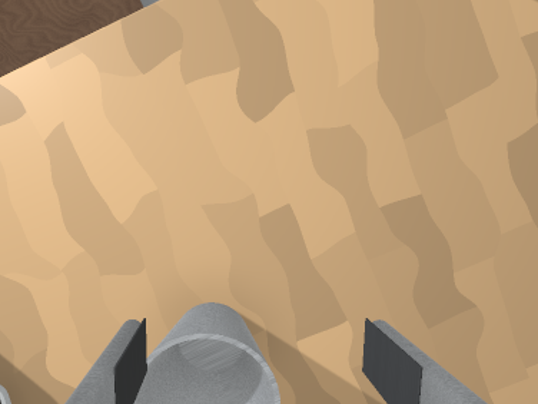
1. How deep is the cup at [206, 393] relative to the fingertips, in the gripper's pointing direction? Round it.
about 10cm
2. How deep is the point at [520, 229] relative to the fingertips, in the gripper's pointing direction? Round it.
about 12cm
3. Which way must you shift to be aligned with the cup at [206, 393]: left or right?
left
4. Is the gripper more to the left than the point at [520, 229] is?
yes
